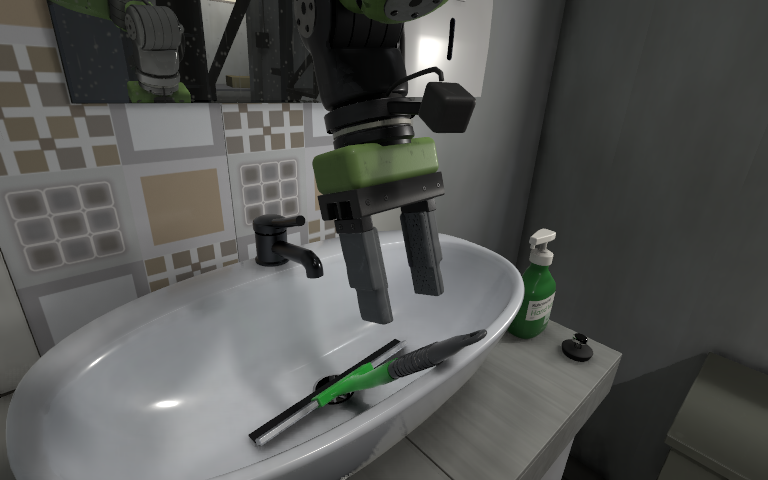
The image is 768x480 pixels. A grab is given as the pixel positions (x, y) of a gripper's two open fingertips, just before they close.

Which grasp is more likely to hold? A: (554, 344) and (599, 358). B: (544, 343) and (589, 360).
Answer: A

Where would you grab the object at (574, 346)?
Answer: [[554, 343], [600, 359]]

